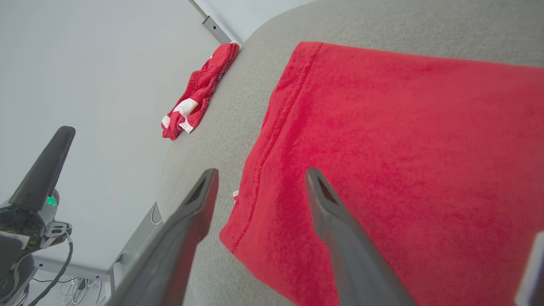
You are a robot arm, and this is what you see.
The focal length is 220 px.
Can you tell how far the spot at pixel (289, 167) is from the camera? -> The depth is 0.189 meters.
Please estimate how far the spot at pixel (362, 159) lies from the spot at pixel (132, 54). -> Close to 0.985 meters.
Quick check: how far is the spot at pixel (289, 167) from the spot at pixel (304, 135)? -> The distance is about 0.033 meters.
